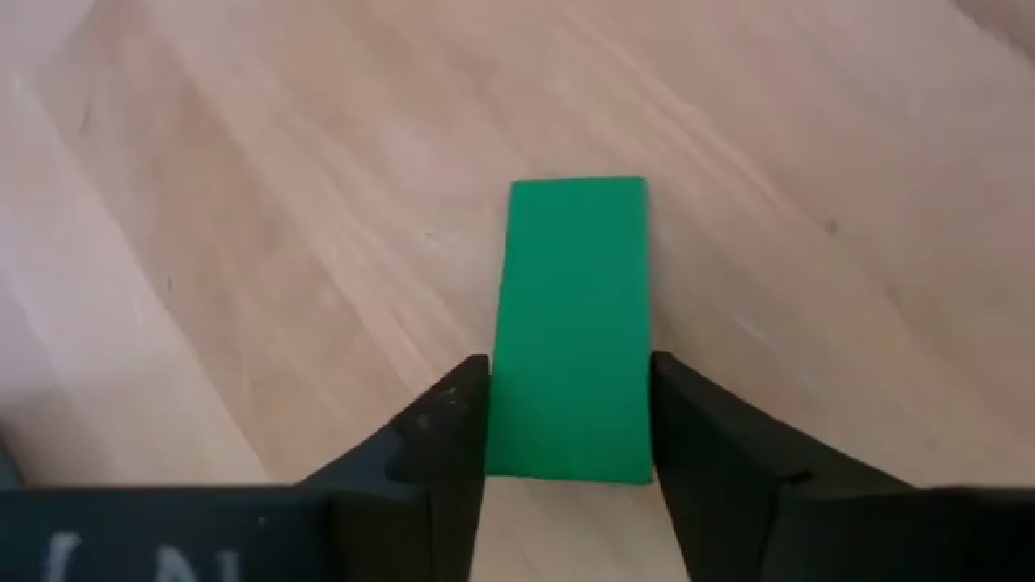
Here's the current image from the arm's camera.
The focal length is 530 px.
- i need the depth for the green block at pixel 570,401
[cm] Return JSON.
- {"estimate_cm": 10}
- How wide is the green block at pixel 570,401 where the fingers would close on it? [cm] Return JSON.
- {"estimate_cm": 3}
